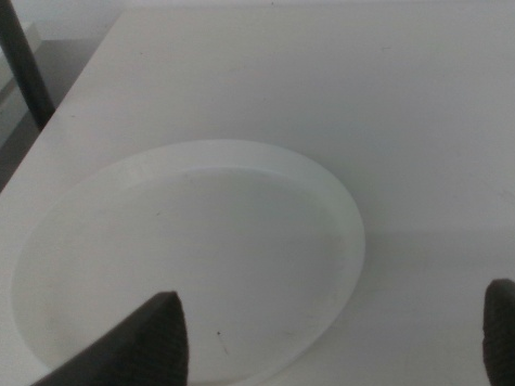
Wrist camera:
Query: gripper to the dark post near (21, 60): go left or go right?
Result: That's left.
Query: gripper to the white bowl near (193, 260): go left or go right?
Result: That's left.
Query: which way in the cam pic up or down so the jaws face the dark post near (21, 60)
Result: Go up.
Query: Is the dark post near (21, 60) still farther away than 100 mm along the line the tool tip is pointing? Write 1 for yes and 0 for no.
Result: 1
